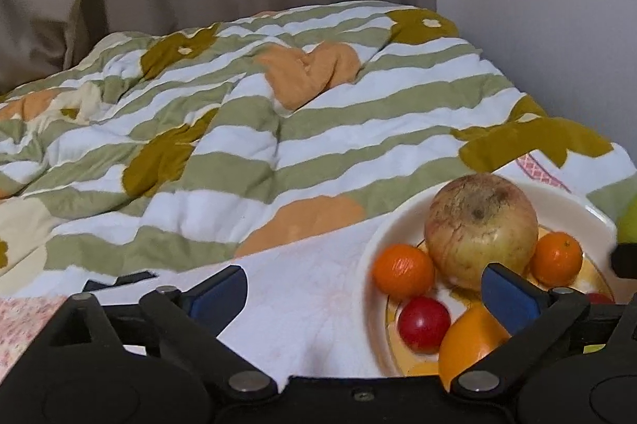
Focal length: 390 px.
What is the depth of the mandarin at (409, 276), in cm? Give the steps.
Real size ≈ 3.7 cm
Edges: (378, 255), (431, 290)
Size in pixels = √((431 − 378)² + (290 − 255)²) = 64 px
Distance = focal length × real size ÷ size in pixels = 390 × 3.7 ÷ 64 = 22.5 cm
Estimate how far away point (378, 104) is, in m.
0.72
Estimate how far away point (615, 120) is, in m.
0.68
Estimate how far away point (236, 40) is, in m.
0.90
